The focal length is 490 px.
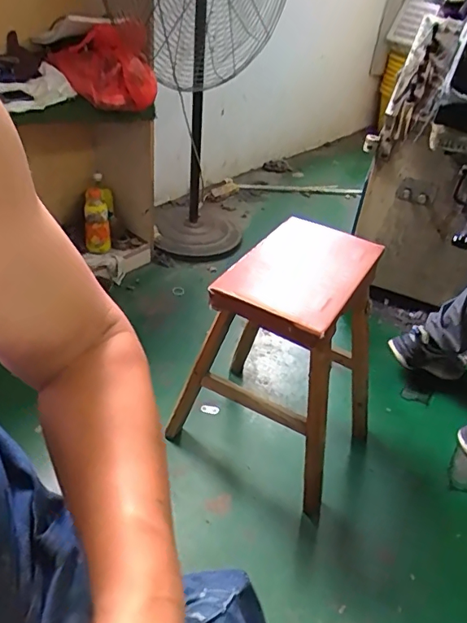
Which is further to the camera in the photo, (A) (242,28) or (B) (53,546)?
(A) (242,28)

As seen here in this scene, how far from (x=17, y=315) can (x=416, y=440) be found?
4.254 ft

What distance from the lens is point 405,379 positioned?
1521mm

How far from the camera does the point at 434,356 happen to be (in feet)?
4.62

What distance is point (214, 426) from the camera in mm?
1299

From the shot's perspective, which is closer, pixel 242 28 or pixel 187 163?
pixel 242 28

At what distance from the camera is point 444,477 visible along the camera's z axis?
122.9 cm

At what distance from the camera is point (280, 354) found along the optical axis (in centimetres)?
152.4

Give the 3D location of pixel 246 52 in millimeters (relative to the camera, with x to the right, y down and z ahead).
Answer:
(51, -987, 1853)

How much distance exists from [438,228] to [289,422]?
988mm

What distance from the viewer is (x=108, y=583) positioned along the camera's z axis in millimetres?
258

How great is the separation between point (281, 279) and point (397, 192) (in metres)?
0.86

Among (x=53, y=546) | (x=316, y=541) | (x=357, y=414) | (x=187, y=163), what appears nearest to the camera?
(x=53, y=546)

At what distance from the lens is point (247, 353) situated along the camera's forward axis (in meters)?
1.46

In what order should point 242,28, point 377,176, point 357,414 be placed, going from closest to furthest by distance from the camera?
point 357,414 < point 377,176 < point 242,28

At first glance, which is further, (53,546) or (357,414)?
(357,414)

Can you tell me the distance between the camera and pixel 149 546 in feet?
0.89

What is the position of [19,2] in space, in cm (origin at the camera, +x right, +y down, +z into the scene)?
(-66.0, -95.1, 149.8)

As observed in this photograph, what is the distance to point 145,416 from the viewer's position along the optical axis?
1.120ft

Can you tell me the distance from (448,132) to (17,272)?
127.3 cm

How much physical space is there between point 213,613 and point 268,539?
660 mm

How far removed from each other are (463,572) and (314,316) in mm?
658

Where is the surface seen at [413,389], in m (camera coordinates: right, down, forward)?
(0.548, 0.239, 1.480)
